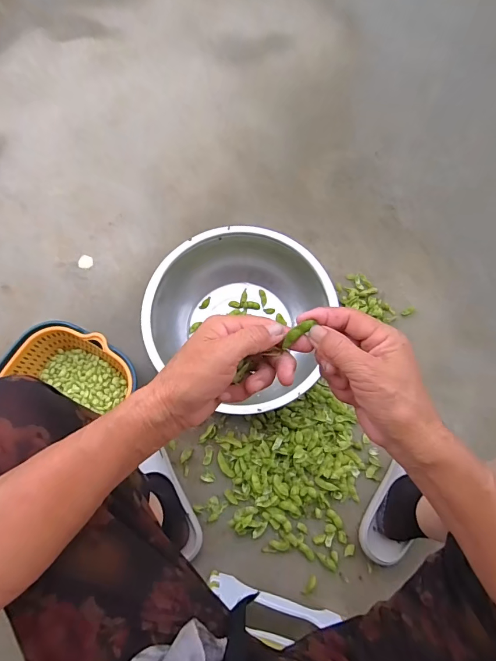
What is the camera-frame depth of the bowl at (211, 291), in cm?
75.2
